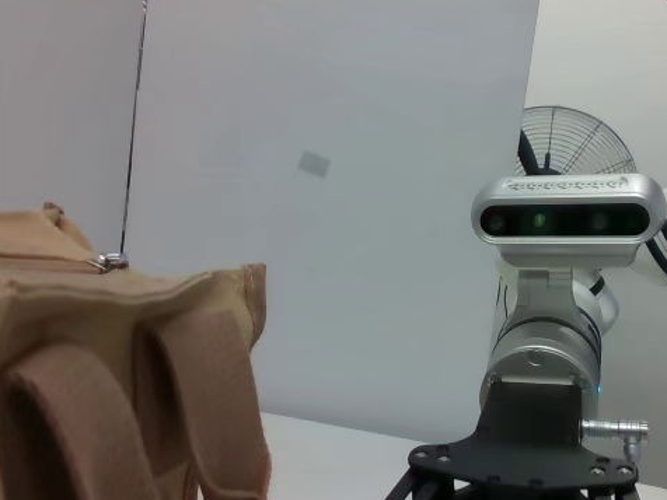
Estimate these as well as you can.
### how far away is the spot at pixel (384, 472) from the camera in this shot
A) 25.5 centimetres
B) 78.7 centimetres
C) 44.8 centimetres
B) 78.7 centimetres

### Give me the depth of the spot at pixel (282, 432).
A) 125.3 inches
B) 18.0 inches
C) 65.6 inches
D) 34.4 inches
D) 34.4 inches

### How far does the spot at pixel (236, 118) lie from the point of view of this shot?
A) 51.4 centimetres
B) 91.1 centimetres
B) 91.1 centimetres

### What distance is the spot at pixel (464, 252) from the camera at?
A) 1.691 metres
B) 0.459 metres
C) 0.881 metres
C) 0.881 metres

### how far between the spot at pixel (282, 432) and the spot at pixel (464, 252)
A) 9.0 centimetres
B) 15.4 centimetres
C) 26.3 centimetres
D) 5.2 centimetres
C) 26.3 centimetres

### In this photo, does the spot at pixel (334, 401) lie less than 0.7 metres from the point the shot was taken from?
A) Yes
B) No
B) No

